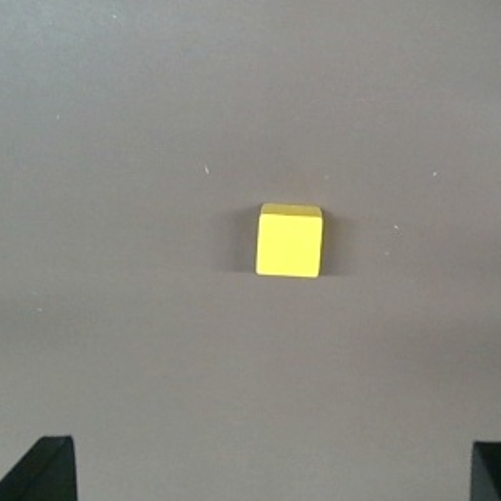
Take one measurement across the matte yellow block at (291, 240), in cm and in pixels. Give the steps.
Physical size: about 4.9 cm
Endpoints: (257, 238), (320, 242)
Size in pixels = sqrt((320 - 257)^2 + (242 - 238)^2) = 63 px
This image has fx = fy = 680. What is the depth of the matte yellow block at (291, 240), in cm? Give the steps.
Depth = focal length * physical size / size in pixels = 680 * 4.9 / 63 = 52.9 cm
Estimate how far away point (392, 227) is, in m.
0.58
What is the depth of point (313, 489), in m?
0.63
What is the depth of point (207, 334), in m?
0.60
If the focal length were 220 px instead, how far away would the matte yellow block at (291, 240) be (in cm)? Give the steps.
Depth = focal length * physical size / size in pixels = 220 * 4.9 / 63 = 17.1 cm
